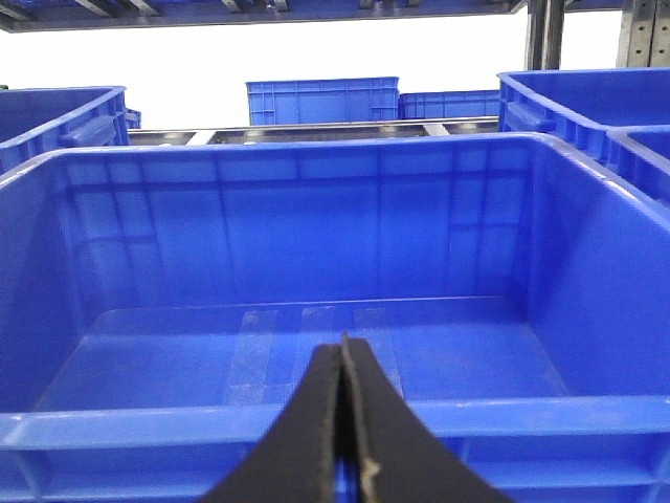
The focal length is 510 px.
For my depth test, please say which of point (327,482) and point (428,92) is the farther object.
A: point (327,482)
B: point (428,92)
B
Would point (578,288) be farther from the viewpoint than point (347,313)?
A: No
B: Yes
A
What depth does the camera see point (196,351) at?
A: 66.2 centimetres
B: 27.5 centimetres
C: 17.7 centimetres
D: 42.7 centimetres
D
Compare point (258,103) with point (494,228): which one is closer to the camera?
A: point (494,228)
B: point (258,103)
A
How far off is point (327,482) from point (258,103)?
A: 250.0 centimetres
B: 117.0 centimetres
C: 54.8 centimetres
B
